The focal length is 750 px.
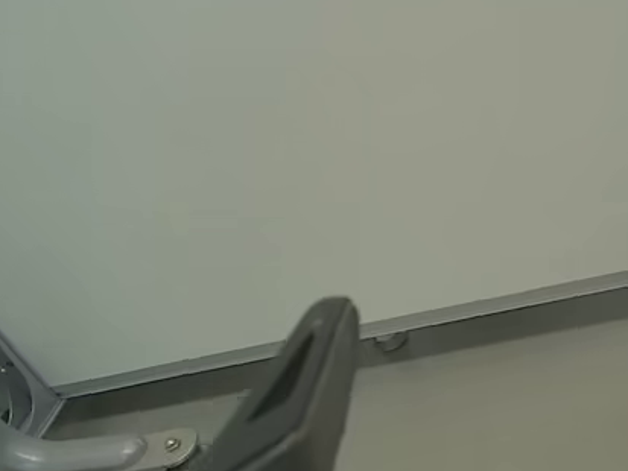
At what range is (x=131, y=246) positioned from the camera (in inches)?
31.12

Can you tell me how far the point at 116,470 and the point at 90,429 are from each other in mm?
194

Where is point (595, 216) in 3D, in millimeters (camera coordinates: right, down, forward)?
(262, -18, 663)

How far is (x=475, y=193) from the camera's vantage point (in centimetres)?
67.5

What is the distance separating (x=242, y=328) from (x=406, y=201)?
0.25 metres

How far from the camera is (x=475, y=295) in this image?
0.74m

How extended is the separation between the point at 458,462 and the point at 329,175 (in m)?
0.30

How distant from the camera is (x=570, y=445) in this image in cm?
64.5

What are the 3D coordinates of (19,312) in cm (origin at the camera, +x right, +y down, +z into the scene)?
(-30.7, 8.4, 87.4)

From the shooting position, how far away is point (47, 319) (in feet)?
2.86

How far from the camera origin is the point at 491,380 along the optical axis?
2.468ft

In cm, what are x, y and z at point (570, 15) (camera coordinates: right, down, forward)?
(20.1, -17.5, 56.6)

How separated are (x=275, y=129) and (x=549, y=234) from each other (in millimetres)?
269

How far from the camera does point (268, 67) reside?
0.65 metres

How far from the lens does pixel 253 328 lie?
2.712 feet

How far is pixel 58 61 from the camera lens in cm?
68.5

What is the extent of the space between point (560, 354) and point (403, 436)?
0.599 ft

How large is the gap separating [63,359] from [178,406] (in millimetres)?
138
